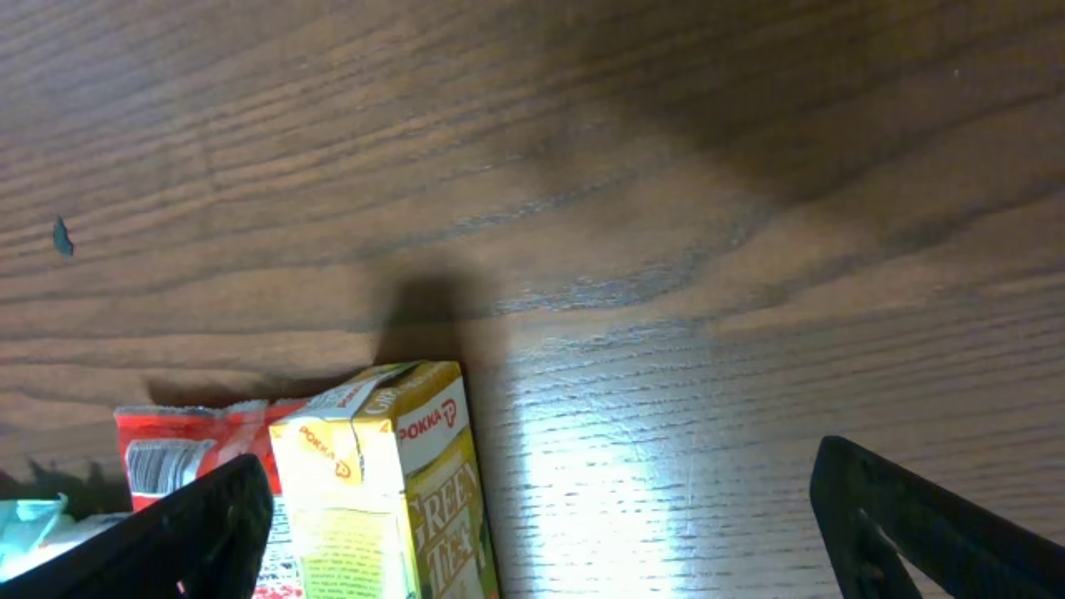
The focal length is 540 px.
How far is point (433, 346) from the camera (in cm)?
19.3
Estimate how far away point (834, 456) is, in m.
0.088
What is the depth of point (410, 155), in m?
0.184
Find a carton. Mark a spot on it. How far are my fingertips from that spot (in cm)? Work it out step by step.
Where the fingertips would meet: at (526, 495), depth ≈ 9.5 cm
Carton: at (375, 456), depth ≈ 14.1 cm
Forward = object depth - fingertip depth = 14.1 - 9.5 = 4.6 cm
Right of the fingertips ≈ -4.0 cm
Down from the fingertips ≈ 0.7 cm
Distance = √(forward² + right² + down²) = √(4.6² + (-4.0)² + 0.7²) = 6.1 cm
